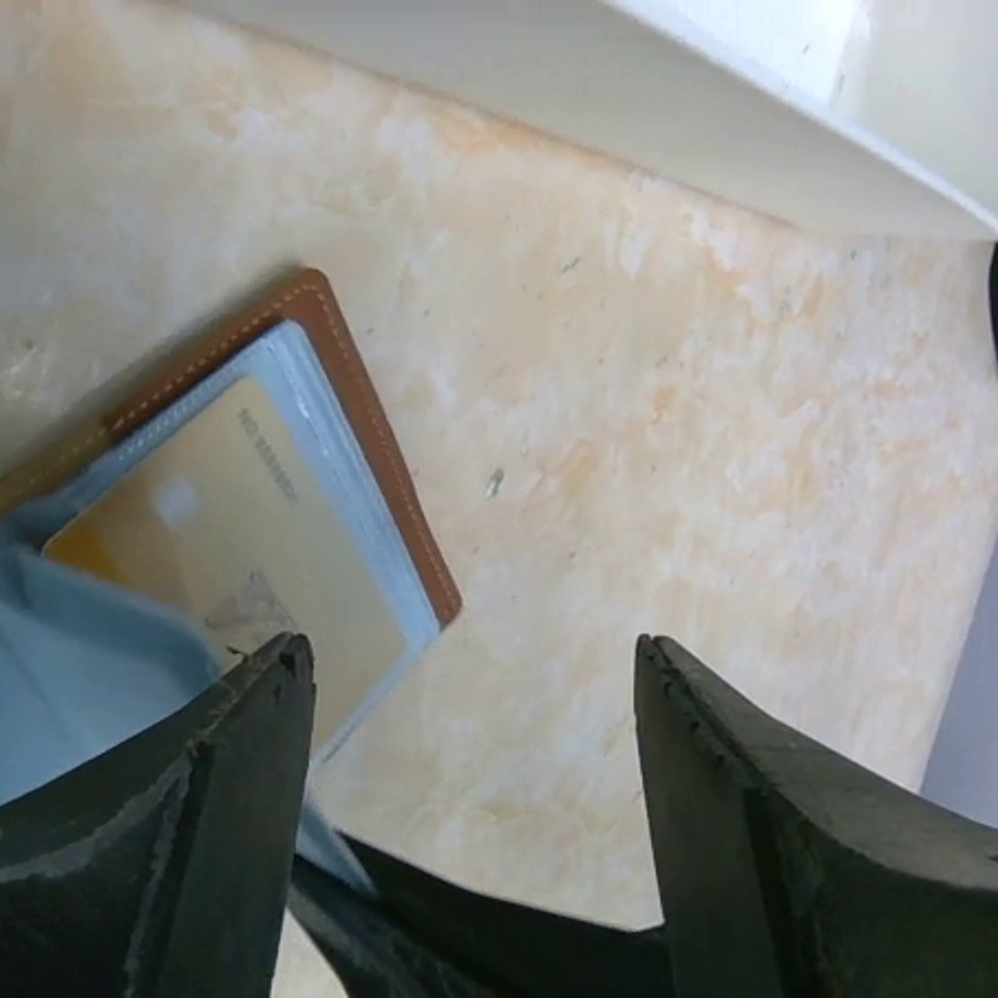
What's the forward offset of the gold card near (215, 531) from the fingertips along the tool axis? 4.6 centimeters
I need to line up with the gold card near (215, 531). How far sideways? Left 5.3 centimeters
